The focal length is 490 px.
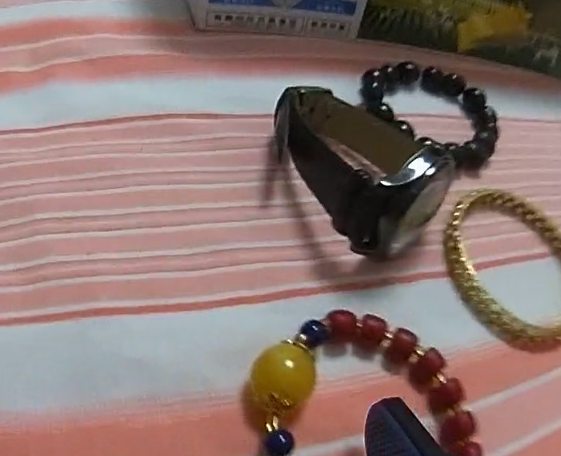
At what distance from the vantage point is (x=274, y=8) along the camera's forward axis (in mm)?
233

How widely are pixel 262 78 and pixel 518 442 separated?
176 mm

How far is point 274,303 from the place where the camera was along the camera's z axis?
0.144 meters

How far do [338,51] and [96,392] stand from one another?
0.202 m

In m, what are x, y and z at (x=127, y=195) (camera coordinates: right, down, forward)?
(-0.050, -0.011, 0.157)

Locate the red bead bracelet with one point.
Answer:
(446, 393)

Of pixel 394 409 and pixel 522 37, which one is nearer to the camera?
pixel 394 409

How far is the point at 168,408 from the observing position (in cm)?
11.7

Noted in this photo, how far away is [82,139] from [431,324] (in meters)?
0.138

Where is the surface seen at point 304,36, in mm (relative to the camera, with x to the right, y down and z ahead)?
(16, -100, 248)

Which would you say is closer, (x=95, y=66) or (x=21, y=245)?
(x=21, y=245)

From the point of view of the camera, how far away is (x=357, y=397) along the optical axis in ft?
0.431

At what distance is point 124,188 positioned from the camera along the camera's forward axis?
0.519ft

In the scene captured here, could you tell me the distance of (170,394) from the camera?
0.392 feet

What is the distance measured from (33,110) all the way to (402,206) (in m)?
0.141

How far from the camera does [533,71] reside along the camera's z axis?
0.295 meters

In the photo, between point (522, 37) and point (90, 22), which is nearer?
point (90, 22)

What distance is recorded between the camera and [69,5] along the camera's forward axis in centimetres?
23.0
